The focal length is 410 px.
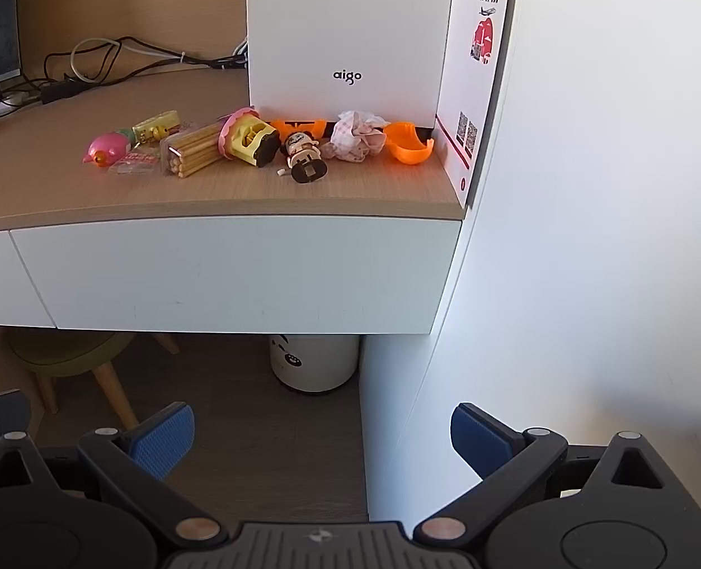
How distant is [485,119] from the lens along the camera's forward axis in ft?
1.002

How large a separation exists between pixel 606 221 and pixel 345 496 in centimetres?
93.9

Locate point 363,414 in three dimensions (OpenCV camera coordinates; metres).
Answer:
(0.037, 0.335, 1.034)

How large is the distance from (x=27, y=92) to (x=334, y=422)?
117.2 centimetres

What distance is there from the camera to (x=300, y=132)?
39.8 centimetres

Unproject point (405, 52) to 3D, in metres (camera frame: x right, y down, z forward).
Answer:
(0.064, -0.255, 0.402)

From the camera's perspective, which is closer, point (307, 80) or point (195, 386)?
point (307, 80)

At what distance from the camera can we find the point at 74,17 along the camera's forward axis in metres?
0.618

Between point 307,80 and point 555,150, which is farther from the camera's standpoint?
point 307,80

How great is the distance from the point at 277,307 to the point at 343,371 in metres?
0.707

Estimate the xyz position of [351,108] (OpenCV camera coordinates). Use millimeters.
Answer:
(4, -201, 442)

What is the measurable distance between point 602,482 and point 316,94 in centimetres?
45.0

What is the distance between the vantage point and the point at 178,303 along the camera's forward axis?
0.428 metres

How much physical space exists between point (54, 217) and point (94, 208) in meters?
0.053

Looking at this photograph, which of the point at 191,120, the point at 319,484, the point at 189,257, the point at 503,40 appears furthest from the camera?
the point at 319,484

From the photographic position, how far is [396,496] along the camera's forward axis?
62.9 cm

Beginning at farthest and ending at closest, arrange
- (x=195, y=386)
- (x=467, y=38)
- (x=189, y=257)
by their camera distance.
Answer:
(x=195, y=386), (x=189, y=257), (x=467, y=38)

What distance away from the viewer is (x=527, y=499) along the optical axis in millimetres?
67

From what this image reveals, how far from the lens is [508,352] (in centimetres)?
29.5

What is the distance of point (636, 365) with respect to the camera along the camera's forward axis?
15.5cm

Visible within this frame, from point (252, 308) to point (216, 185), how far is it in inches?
5.56

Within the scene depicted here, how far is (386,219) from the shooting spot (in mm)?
378
